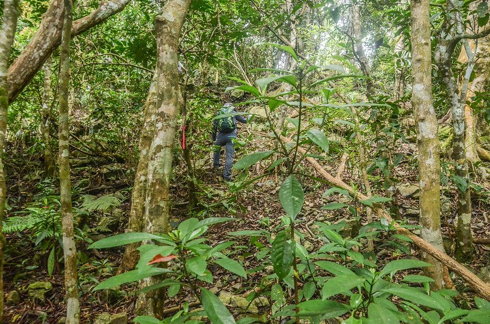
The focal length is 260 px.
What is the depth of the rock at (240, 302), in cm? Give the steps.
Edges: (218, 296), (257, 308)
Actual span ≈ 40.3 cm
Span in the image = √((257 − 218)² + (308 − 296)²) = 41 px
Distance = focal length × actual span / span in the image = 260 × 40.3 / 41 = 255.6 cm
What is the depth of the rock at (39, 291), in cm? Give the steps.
Edges: (27, 289), (52, 289)
Actual span ≈ 28.5 cm
Span in the image = 52 − 27 = 25 px
Distance = focal length × actual span / span in the image = 260 × 28.5 / 25 = 296.4 cm
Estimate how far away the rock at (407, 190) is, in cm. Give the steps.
Edges: (398, 191), (419, 189)
Actual span ≈ 35.0 cm
Span in the image = √((419 − 398)² + (191 − 189)²) = 21 px
Distance = focal length × actual span / span in the image = 260 × 35.0 / 21 = 433.3 cm
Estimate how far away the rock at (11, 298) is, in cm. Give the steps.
Edges: (12, 290), (12, 304)
Actual span ≈ 15.3 cm
Span in the image = 304 − 290 = 14 px
Distance = focal length × actual span / span in the image = 260 × 15.3 / 14 = 284.1 cm
